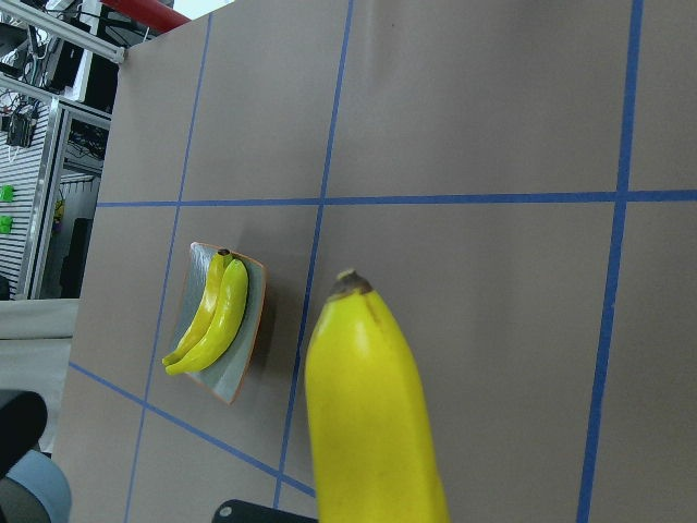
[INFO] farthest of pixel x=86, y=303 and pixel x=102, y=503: Pixel x=86, y=303
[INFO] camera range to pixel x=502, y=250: 55 centimeters
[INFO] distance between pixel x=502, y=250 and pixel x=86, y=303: 107 centimeters
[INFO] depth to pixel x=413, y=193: 64 centimeters
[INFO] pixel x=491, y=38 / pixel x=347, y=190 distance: 26 centimeters
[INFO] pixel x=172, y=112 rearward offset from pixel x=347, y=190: 37 centimeters
